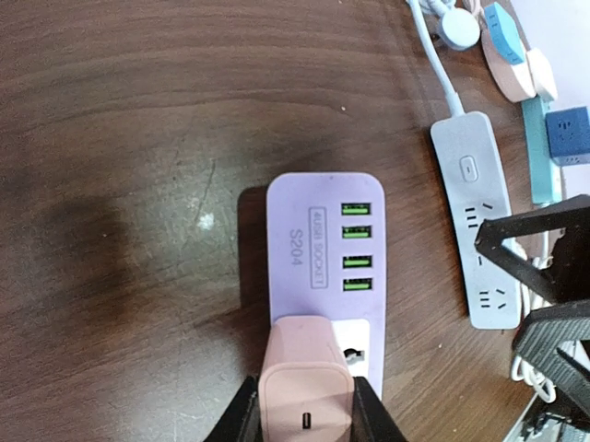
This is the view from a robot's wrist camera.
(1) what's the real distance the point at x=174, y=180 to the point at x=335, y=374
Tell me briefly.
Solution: The distance is about 10.5 centimeters.
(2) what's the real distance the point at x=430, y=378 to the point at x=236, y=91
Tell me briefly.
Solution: The distance is about 24.5 centimeters.
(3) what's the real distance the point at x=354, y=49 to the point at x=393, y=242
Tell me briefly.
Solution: The distance is about 13.1 centimeters.
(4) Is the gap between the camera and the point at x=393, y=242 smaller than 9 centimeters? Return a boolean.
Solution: false
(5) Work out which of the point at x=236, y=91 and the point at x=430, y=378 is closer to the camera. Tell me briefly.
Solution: The point at x=236, y=91 is closer to the camera.
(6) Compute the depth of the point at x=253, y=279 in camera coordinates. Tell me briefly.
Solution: 14.8 centimeters, roughly.
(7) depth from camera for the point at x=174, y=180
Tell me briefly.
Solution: 13.0 centimeters from the camera.
